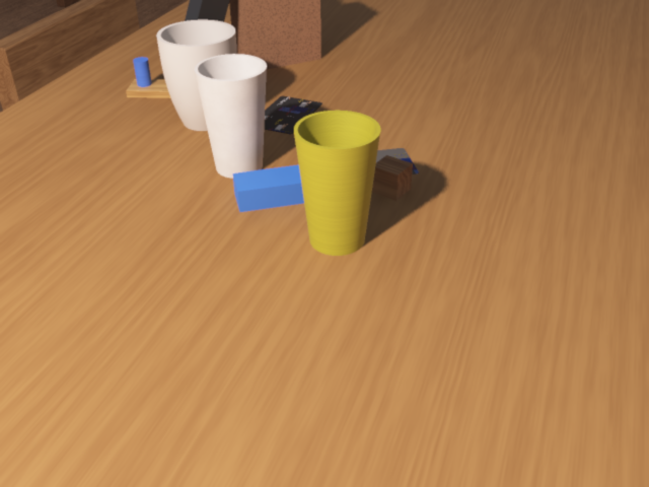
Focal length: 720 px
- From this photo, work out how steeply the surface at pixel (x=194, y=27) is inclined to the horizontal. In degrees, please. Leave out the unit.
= 90
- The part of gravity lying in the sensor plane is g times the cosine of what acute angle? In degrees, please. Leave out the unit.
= 35
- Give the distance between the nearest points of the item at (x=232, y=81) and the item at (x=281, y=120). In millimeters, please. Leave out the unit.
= 60
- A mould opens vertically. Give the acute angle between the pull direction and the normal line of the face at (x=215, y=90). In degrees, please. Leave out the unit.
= 84
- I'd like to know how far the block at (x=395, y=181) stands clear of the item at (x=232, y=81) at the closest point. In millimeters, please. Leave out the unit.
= 111
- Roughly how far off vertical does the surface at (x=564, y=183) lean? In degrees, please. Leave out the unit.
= 90
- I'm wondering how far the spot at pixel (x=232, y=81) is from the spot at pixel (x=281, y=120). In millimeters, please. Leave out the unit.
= 172
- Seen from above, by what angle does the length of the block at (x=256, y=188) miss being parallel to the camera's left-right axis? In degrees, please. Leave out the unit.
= 14
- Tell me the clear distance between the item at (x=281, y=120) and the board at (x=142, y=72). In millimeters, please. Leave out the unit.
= 107
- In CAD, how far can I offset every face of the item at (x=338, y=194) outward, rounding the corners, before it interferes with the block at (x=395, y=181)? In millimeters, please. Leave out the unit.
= 55
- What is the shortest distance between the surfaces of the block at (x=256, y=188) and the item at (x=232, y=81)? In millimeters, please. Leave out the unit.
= 25
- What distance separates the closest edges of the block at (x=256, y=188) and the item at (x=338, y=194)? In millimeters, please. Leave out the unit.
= 39
